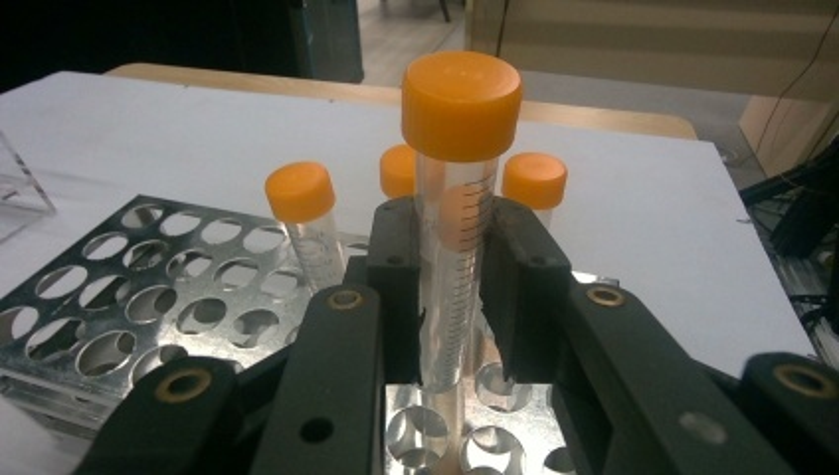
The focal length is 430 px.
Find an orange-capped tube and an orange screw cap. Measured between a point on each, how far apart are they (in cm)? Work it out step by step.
Orange-capped tube: at (535, 179), depth ≈ 13.8 cm
Orange screw cap: at (396, 163), depth ≈ 14.5 cm
Difference across the image ≈ 4.5 cm
Depth difference = 14.5 - 13.8 = 0.7 cm
Distance = √(difference across the image² + depth difference²) = √(4.5² + 0.7²) = 4.6 cm
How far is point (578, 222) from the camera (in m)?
0.32
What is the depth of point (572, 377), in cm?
7.7
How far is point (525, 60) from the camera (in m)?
1.49
